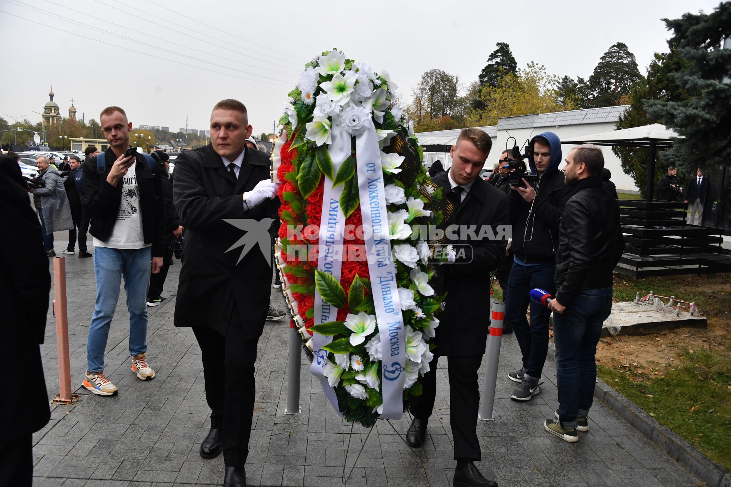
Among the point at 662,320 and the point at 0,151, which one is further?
the point at 662,320

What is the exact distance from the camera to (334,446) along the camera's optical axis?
13.3ft

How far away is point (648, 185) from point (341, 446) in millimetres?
10379

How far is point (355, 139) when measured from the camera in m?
3.09

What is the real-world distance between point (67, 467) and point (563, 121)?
34589 mm

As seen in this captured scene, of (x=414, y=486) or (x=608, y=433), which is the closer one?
(x=414, y=486)

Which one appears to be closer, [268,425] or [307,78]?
[307,78]

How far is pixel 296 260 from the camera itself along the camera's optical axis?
123 inches

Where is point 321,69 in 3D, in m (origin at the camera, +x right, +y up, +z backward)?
(-0.25, 0.99, -3.05)

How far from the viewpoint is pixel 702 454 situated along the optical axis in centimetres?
399

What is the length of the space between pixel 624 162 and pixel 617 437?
1978 cm

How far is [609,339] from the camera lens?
22.6 feet

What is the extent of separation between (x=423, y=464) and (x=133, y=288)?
3046 millimetres

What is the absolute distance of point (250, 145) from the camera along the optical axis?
15.9ft

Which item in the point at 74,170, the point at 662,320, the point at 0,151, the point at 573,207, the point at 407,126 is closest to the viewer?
the point at 0,151

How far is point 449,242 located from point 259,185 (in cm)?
131

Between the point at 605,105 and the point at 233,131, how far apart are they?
231 feet

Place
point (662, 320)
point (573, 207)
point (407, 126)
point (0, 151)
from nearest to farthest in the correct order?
point (0, 151), point (407, 126), point (573, 207), point (662, 320)

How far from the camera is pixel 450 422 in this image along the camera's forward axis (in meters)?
3.97

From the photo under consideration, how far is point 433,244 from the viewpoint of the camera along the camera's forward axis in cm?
332

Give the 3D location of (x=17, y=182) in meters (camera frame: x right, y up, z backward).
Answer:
(-1.62, 0.28, -2.51)

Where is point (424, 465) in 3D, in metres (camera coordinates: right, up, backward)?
(0.43, -1.60, -3.88)

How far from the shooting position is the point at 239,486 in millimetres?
3363
